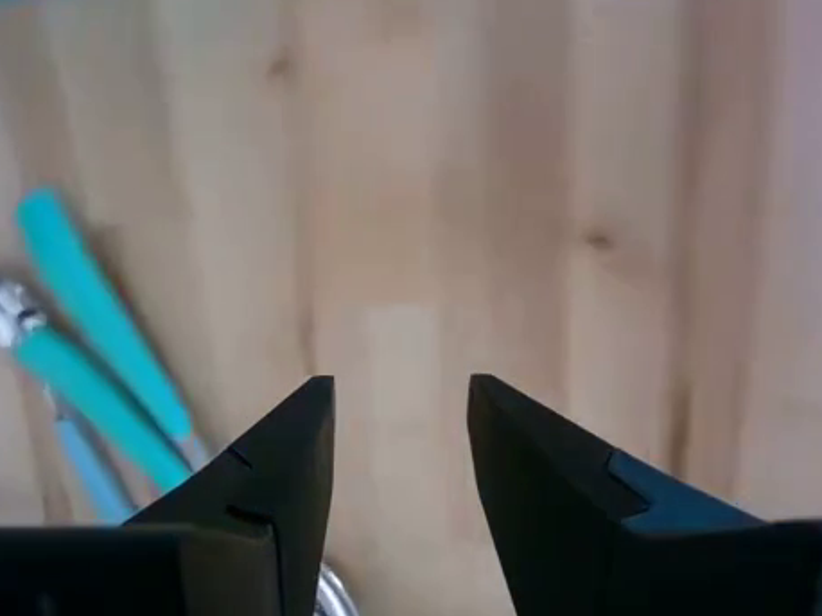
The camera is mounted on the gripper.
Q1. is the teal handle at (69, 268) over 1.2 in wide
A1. No

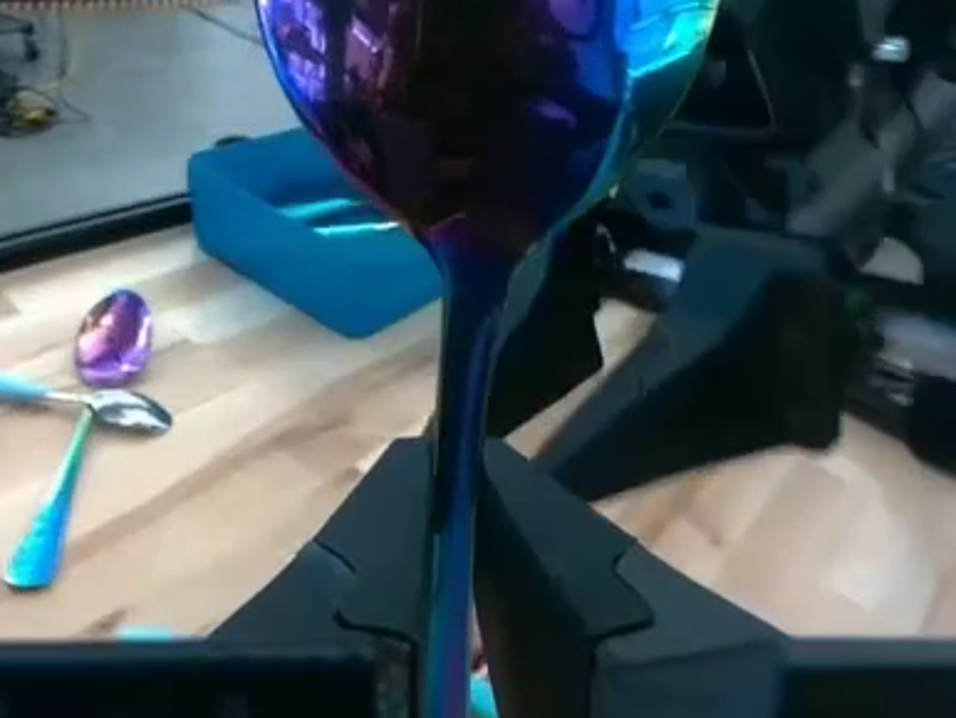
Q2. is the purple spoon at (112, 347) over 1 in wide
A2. Yes

